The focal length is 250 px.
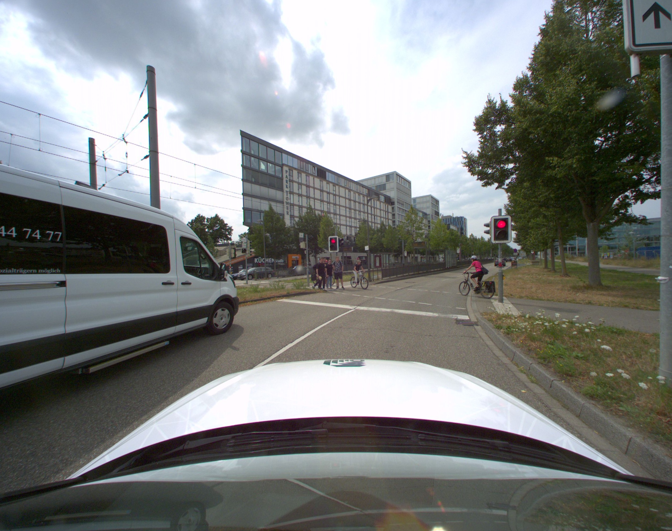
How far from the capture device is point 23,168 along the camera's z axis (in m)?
2.43

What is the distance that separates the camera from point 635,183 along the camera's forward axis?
10.3m

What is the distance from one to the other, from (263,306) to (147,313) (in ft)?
16.7

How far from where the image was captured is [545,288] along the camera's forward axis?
12.7 metres

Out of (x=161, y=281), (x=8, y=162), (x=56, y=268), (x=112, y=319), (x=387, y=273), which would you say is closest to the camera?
(x=8, y=162)

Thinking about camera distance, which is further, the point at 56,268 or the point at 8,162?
the point at 56,268

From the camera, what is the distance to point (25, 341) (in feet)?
7.88

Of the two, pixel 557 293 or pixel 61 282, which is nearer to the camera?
pixel 61 282

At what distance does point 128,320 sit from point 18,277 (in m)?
1.20

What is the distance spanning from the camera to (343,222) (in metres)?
79.4

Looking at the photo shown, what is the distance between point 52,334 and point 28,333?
164 millimetres

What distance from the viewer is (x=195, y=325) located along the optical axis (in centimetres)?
469

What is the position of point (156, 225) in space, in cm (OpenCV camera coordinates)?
(-283, -58, 386)

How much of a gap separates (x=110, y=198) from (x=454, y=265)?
42.8m

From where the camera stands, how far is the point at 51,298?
2571mm

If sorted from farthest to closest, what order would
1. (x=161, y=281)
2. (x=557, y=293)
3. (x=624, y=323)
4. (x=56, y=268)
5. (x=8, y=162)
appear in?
(x=557, y=293) → (x=624, y=323) → (x=161, y=281) → (x=56, y=268) → (x=8, y=162)

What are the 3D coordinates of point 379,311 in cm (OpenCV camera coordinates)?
(120, 144, 774)

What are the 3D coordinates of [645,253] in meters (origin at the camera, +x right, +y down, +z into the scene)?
(44.26, -1.54, 36.46)

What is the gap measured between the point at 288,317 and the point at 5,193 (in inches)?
207

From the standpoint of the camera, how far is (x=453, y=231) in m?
42.3

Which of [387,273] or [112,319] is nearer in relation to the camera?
[112,319]

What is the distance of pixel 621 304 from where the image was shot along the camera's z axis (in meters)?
8.09

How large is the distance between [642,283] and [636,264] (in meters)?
26.9
